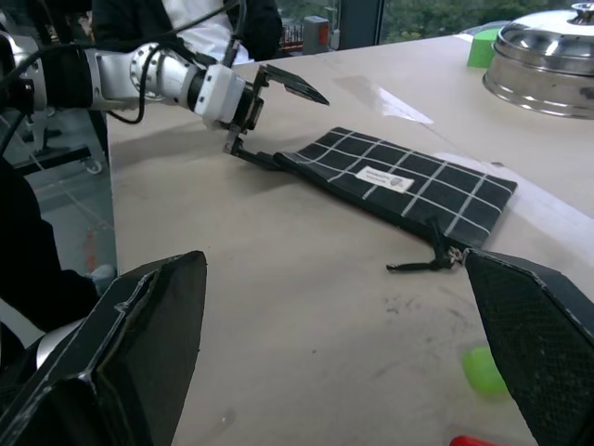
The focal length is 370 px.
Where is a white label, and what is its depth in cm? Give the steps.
Pixel: (396, 183)
Edge pixels: (358, 172), (409, 187)
Size in pixels = √((409 − 358)² + (187 − 172)²) = 53 px
Actual size ≈ 5.2 cm
Distance from the camera = focal length × actual size ÷ size in pixels = 370 × 5.2 ÷ 53 = 36.3 cm
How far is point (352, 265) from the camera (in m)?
0.280
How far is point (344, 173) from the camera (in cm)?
37.3
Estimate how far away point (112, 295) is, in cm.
6.9
